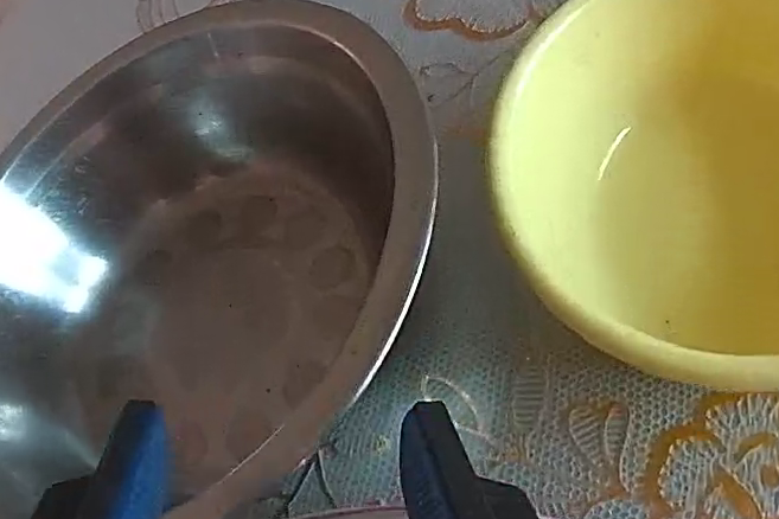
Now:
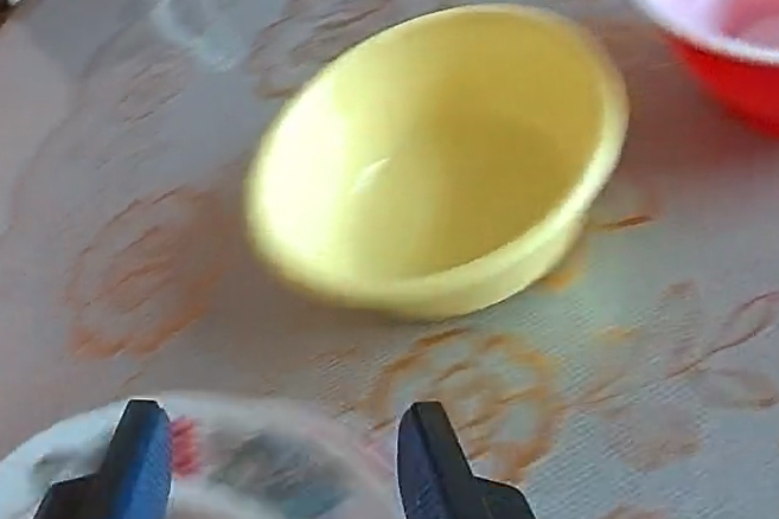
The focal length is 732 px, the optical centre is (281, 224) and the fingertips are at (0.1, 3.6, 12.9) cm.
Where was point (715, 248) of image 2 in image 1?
out of view
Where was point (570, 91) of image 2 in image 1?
out of view
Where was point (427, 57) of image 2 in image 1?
[688, 4]
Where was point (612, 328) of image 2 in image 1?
out of view
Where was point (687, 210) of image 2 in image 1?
out of view
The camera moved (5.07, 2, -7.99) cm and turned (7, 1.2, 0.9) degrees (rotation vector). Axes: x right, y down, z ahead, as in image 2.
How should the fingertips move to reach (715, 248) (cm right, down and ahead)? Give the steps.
Match in image 1: out of view, so can't triangulate
Depth ≈ 18.5 cm
Right of the camera ≈ 12.6 cm
Down from the camera ≈ 0.7 cm
From the fingertips = (right, down, depth) - fingertips = (12.6, 0.7, 18.5) - (0.1, 3.6, 12.9) = (12.5, -2.9, 5.6) cm
Would closing now pinch that exact spot? no
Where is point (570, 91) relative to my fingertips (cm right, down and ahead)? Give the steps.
Match in image 1: out of view, so can't triangulate
Depth ≈ 21.7 cm
Right of the camera ≈ 9.2 cm
Down from the camera ≈ -4.2 cm
From the fingertips = (right, down, depth) - fingertips = (9.2, -4.2, 21.7) - (0.1, 3.6, 12.9) = (9.1, -7.8, 8.8) cm
Would closing now pinch that exact spot? no
